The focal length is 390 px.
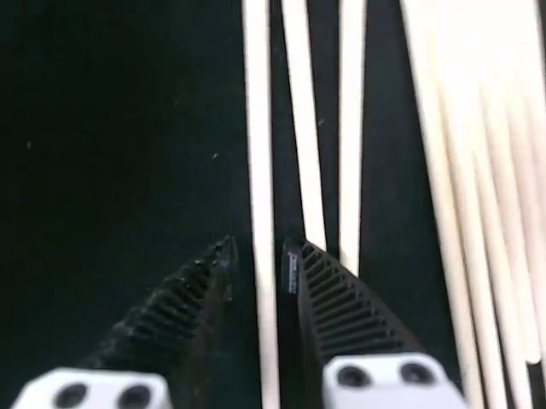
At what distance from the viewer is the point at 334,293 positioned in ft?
0.330

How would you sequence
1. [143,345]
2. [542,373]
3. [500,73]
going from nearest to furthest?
1. [143,345]
2. [500,73]
3. [542,373]

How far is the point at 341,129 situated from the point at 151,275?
7.3cm

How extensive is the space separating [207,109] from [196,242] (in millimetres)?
40

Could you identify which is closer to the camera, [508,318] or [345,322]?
[345,322]

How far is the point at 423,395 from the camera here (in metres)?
0.070

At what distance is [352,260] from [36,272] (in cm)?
9.8

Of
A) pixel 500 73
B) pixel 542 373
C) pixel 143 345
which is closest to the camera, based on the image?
pixel 143 345

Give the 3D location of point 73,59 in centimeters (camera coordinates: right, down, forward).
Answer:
(-5.2, -3.8, 10.5)

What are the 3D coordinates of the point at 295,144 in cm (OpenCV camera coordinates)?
(0.8, -1.6, 11.2)

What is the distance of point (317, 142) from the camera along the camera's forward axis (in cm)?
11.2

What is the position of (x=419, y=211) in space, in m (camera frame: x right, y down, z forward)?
(0.046, 0.004, 0.118)

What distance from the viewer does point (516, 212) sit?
118 millimetres

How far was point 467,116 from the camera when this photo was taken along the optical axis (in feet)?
0.362

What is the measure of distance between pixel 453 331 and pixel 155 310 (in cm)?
9.7

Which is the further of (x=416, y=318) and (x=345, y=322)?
(x=416, y=318)

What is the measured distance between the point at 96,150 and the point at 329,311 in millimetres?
78

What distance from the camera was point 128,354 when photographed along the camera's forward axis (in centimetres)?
8.3

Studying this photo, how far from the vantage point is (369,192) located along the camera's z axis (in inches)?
4.57

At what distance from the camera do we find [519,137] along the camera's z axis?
0.112m

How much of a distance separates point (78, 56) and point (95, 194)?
38mm

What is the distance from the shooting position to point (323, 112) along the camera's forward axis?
109mm

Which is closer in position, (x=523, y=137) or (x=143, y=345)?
(x=143, y=345)
